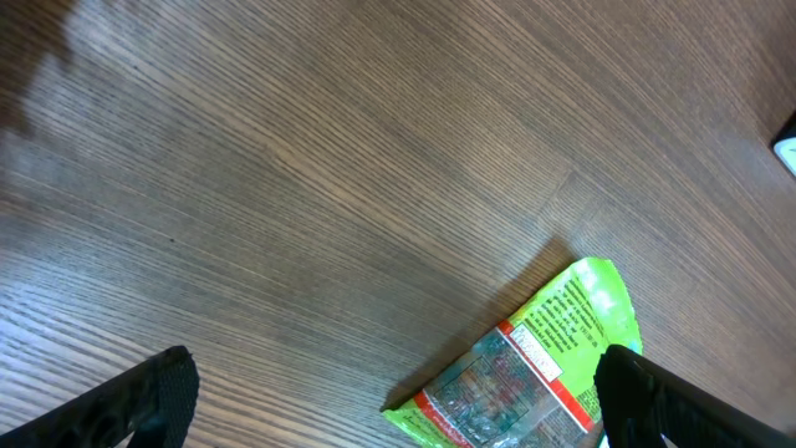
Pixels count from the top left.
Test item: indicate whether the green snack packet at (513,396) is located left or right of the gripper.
Right.
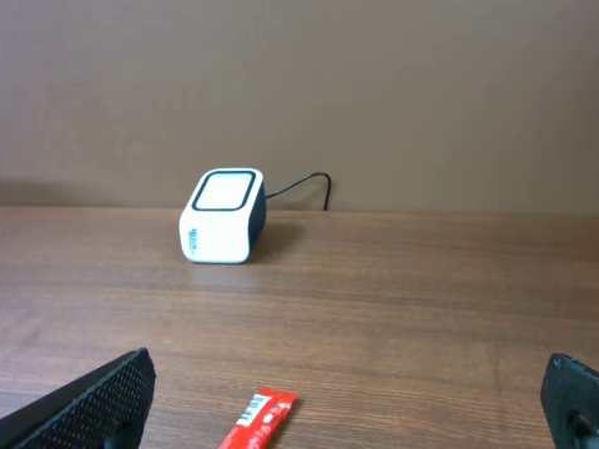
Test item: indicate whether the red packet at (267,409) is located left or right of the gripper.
Left.
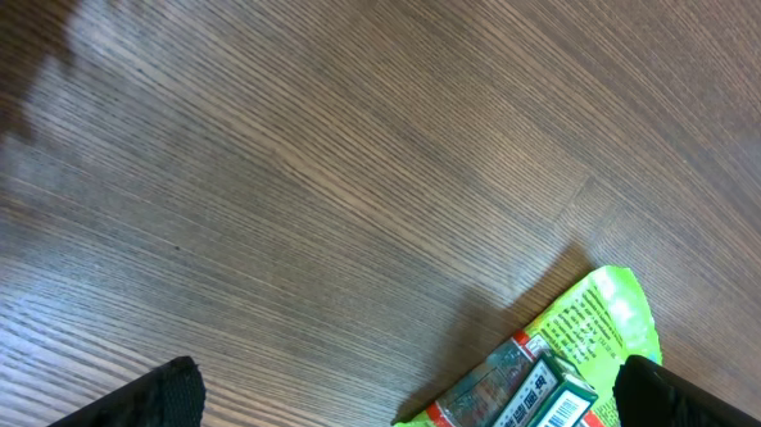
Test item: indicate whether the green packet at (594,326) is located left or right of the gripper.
Right.
